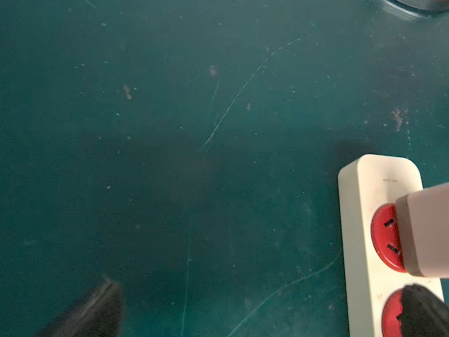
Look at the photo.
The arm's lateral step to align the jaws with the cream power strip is 3 inches to the right.
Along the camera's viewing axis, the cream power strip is 7 inches out.
